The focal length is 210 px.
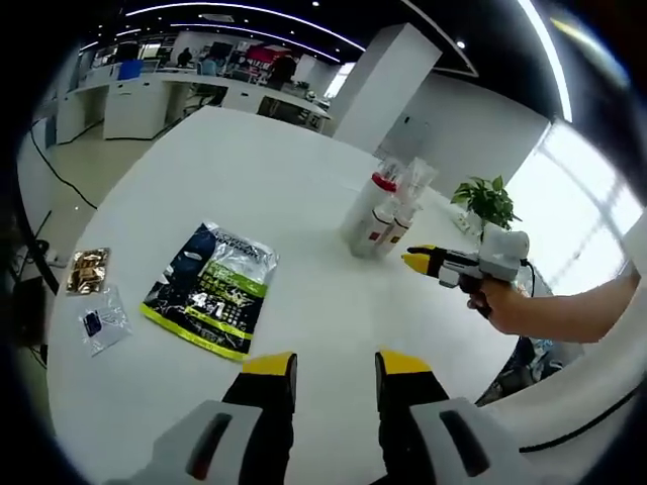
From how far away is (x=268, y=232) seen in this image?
301mm

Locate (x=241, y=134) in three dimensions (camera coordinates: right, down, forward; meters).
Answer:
(-0.278, -0.367, 0.528)

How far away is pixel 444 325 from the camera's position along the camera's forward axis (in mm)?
342

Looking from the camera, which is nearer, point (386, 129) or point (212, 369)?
point (212, 369)

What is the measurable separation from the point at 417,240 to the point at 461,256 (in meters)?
0.229

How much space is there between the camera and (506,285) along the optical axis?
9.36 inches

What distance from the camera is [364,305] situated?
0.290 m

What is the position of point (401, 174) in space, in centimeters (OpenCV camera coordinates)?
(10.8, -12.9, 30.6)

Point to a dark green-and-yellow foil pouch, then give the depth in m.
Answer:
[211,290], 0.197 m

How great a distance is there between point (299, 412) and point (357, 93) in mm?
2813

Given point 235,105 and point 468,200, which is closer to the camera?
point 468,200

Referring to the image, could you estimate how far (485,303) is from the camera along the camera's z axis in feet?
0.882

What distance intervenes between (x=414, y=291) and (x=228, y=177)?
1.341 ft

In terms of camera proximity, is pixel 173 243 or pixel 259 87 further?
pixel 259 87

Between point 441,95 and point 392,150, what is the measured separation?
4.287 ft

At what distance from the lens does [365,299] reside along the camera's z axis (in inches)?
11.77

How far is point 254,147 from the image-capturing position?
49.8 cm

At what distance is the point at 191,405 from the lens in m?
0.114
